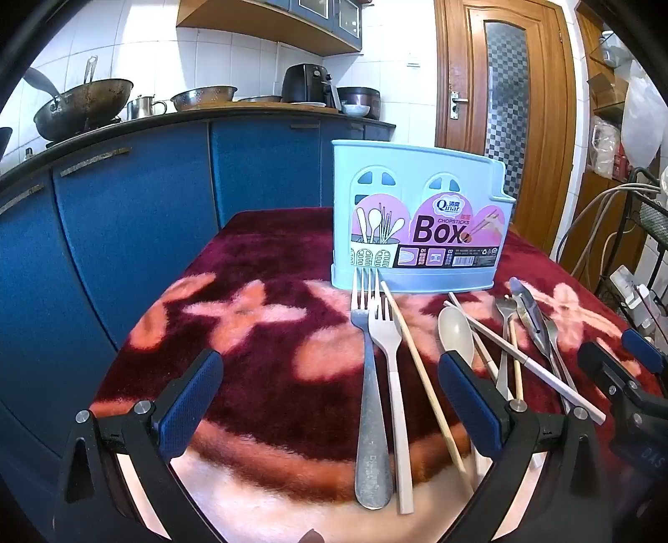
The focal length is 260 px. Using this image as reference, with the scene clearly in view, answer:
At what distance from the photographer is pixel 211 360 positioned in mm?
95

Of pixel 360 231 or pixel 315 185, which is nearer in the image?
pixel 360 231

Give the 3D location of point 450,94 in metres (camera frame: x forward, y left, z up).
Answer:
(1.100, -0.685, 1.080)

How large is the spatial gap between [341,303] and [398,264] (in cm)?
6.5

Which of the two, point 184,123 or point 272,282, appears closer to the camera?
point 272,282

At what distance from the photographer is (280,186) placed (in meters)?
0.77

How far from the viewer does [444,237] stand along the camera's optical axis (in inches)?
8.79

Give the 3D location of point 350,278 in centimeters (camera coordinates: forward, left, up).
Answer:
(24.9, -1.6, 0.0)

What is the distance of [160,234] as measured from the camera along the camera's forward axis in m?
0.47

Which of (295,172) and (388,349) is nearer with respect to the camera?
(388,349)

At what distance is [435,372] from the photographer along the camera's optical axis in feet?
0.51

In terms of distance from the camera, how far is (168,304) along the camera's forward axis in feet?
0.70

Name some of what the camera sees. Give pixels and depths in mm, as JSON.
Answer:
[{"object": "pink label", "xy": [422, 217], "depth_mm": 212}, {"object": "white chopstick", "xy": [541, 371], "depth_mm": 130}, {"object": "thin wooden chopstick", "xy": [422, 376], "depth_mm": 148}, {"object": "cream plastic fork", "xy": [395, 401], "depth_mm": 132}, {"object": "beige plastic spoon", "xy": [456, 334], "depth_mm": 175}, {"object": "steel fork", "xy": [370, 401], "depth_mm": 139}]

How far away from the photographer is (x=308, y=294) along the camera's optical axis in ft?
0.79

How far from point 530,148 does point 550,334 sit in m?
1.48

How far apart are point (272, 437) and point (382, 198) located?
0.630ft

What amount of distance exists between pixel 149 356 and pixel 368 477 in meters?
0.17

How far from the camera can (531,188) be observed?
1.10m
